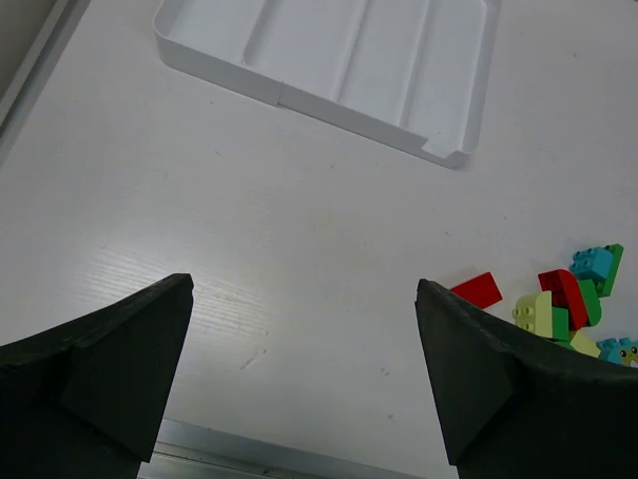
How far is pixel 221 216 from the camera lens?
1.297 feet

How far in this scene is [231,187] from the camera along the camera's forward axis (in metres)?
0.404

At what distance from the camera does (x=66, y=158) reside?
37.8 cm

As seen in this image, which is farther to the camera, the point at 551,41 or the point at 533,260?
the point at 551,41

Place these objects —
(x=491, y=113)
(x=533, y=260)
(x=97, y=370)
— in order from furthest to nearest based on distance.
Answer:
(x=491, y=113)
(x=533, y=260)
(x=97, y=370)

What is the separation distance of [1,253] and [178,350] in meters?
0.305

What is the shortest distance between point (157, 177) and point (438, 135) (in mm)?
304

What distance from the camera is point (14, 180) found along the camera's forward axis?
36.3 centimetres

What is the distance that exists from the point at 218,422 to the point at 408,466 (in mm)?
177

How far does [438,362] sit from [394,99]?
400 millimetres

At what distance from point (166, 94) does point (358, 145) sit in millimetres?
203

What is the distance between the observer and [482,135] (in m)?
0.486

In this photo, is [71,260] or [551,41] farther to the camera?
[551,41]

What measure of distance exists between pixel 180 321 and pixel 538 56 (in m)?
0.585

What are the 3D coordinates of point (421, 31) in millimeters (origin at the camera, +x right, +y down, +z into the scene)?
(124, -253, 500)

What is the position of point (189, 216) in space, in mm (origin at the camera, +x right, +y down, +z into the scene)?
(-122, -21, 389)

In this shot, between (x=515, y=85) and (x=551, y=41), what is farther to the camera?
(x=551, y=41)

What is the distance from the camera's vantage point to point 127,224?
0.375 m

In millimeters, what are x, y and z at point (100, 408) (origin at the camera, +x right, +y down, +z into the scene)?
(-48, 37, 90)

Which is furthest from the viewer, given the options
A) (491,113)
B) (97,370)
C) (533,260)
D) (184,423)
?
(491,113)

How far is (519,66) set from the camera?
20.70 inches

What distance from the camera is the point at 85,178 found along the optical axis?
0.377 m

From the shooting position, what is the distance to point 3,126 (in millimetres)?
378
